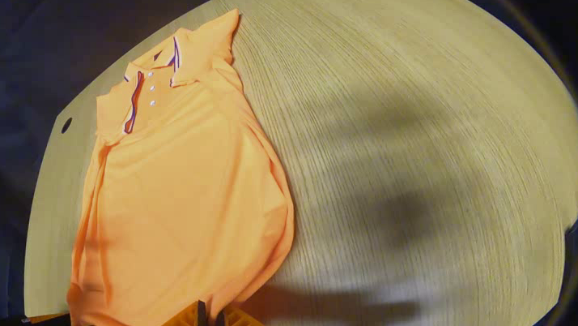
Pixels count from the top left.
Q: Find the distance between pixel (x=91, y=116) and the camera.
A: 41.9 centimetres
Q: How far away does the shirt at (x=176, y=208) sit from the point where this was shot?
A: 22.3 centimetres
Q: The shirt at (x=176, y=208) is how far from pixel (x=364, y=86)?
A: 22.2 centimetres
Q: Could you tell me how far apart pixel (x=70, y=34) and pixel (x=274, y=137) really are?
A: 59.4 centimetres
